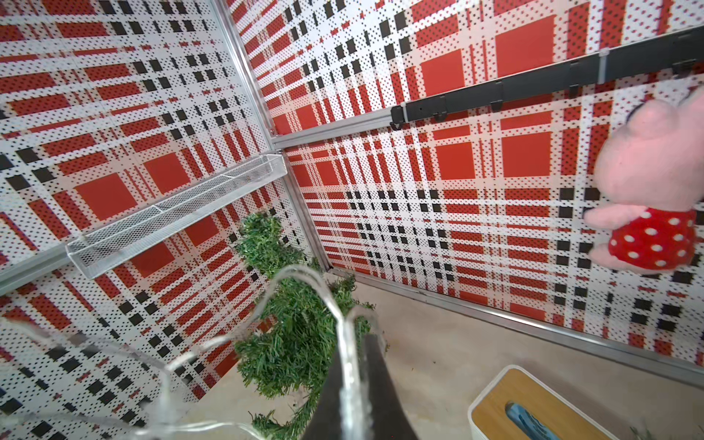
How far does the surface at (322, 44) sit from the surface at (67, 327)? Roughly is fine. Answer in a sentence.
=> The actual distance between the surface at (67, 327) and the surface at (322, 44) is close to 73 cm.
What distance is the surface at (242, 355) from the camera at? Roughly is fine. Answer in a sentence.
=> The depth of the surface at (242, 355) is 33 cm.
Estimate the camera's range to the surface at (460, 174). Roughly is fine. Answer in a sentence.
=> The depth at the surface at (460, 174) is 49 cm.
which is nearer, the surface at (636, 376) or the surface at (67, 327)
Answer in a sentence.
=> Of the two, the surface at (636, 376) and the surface at (67, 327), the one nearest the camera is the surface at (636, 376).
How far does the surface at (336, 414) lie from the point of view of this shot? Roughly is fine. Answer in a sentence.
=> By my estimate, the surface at (336, 414) is 6 cm from the camera.
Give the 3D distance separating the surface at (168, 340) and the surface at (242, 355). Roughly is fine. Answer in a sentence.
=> The surface at (242, 355) lies at a distance from the surface at (168, 340) of about 42 cm.
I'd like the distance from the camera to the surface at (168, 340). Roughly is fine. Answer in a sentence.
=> The surface at (168, 340) appears at a camera distance of 60 cm.
